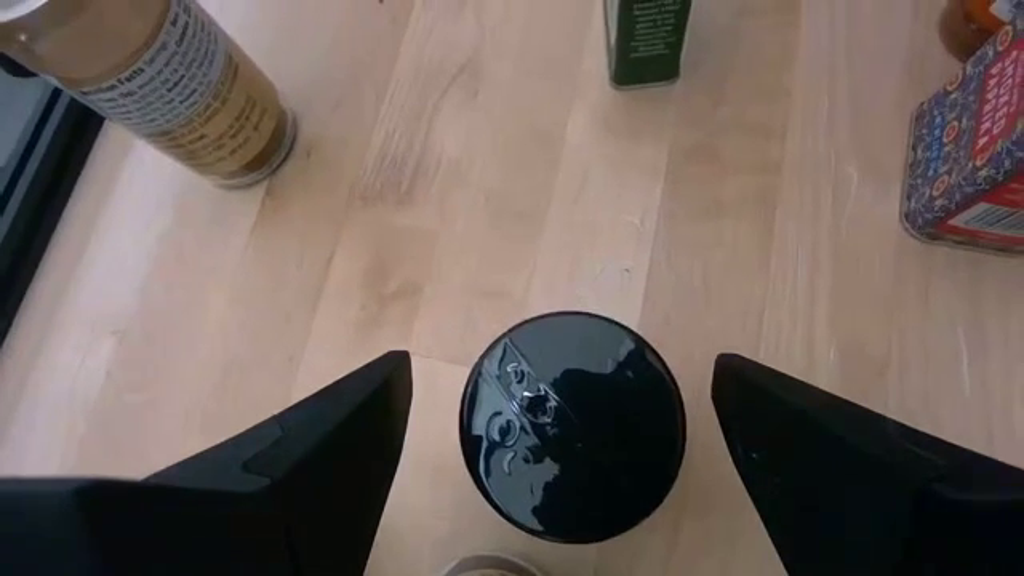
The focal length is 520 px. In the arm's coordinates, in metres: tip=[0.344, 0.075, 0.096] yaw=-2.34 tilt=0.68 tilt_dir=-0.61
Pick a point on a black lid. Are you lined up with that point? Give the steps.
Black lid: pixel (573, 420)
Spot straight below the gripper: (563, 383)
Offset right in the picture ≈ 0.001 m
Offset up in the picture ≈ -0.009 m
Picture right, in the arm's axes = (cos(yaw), sin(yaw)) = (cos(-2.34), sin(-2.34)) = (-0.696, -0.718)
Picture up, in the arm's axes = (-sin(yaw), cos(yaw)) = (0.718, -0.696)
Move = offset right * picture right + offset up * picture up = 0.001 * (-0.696, -0.718) + (-0.009) * (0.718, -0.696) = (-0.007, 0.006) m
Goal = tip + move = (0.344, 0.075) + (-0.007, 0.006) = (0.337, 0.081) m
Distance to move = sqrt((-0.007)^2 + 0.006^2) = 0.009 m
Lined up (within 0.02 m)? 0.009 < 0.02, so yes
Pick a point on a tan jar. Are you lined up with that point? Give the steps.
Tan jar: pixel (192, 80)
Spot straight below the gripper: (563, 383)
Offset right in the picture ≈ -0.139 m
Offset up in the picture ≈ 0.122 m
Picture right, in the arm's axes = (cos(yaw), sin(yaw)) = (cos(-2.34), sin(-2.34)) = (-0.696, -0.718)
Picture up, in the arm's axes = (-sin(yaw), cos(yaw)) = (0.718, -0.696)
Move = offset right * picture right + offset up * picture up = -0.139 * (-0.696, -0.718) + 0.122 * (0.718, -0.696) = (0.184, 0.015) m
Goal = tip + move = (0.344, 0.075) + (0.184, 0.015) = (0.528, 0.090) m
Distance to move = sqrt(0.184^2 + 0.015^2) = 0.185 m
Lined up (within 0.02 m)? 0.185 >= 0.02, so no
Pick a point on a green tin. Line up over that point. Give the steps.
Green tin: pixel (648, 40)
Spot straight below the gripper: (563, 383)
Offset right in the picture ≈ 0.036 m
Offset up in the picture ≈ 0.147 m
Picture right, in the arm's axes = (cos(yaw), sin(yaw)) = (cos(-2.34), sin(-2.34)) = (-0.696, -0.718)
Picture up, in the arm's axes = (-sin(yaw), cos(yaw)) = (0.718, -0.696)
Move = offset right * picture right + offset up * picture up = 0.036 * (-0.696, -0.718) + 0.147 * (0.718, -0.696) = (0.080, -0.128) m
Goal = tip + move = (0.344, 0.075) + (0.080, -0.128) = (0.424, -0.053) m
Distance to move = sqrt(0.080^2 + (-0.128)^2) = 0.151 m
Already lined up (within 0.02 m)? 0.151 >= 0.02, so no
